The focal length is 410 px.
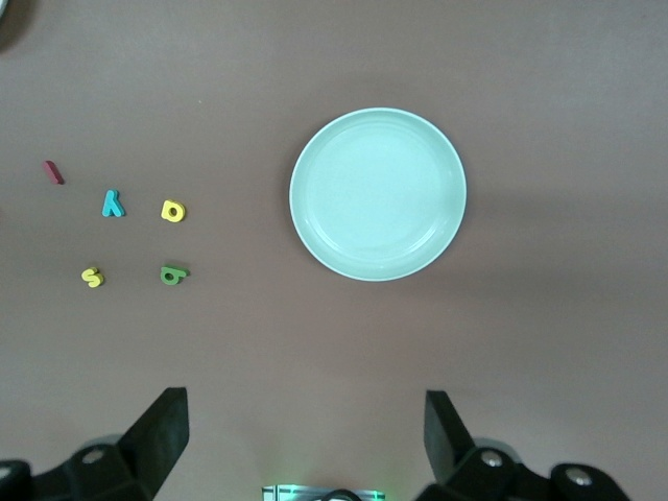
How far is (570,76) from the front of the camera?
43.0 cm

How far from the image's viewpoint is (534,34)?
0.418m

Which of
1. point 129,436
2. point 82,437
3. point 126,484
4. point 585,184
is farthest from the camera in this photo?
point 82,437

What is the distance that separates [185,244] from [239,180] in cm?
11.2

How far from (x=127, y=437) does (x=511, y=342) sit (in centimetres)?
52.6

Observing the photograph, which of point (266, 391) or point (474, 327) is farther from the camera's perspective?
point (266, 391)

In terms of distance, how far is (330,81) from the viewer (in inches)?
17.30

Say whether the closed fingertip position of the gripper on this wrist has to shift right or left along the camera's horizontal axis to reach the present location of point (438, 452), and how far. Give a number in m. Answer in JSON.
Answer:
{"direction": "right", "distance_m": 0.044}

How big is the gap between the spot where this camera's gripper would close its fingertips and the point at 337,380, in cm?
42.8

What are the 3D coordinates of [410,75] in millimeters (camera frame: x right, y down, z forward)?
(80, -191, 435)

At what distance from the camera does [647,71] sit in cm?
42.6

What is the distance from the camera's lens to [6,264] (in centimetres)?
52.5

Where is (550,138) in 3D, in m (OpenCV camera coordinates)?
(0.241, -0.128, 0.452)

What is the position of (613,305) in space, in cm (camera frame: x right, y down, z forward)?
(35.9, 6.9, 51.9)

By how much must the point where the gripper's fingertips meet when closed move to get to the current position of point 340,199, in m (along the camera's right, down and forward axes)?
(0.016, -0.122, 0.315)

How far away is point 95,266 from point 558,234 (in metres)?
0.588

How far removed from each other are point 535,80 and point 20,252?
658 mm

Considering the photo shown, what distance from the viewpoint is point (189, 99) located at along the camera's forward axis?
1.475ft

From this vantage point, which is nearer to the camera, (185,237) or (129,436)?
(129,436)

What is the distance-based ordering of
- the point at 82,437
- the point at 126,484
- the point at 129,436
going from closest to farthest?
the point at 126,484
the point at 129,436
the point at 82,437

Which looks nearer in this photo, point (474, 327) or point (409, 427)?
point (474, 327)

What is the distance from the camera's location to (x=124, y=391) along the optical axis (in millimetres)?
593

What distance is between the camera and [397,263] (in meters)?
0.495

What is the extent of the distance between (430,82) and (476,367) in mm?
377

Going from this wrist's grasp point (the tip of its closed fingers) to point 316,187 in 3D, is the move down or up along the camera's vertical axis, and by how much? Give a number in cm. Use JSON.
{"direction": "up", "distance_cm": 13.5}

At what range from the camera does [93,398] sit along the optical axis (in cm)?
59.8

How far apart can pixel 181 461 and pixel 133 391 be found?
145 millimetres
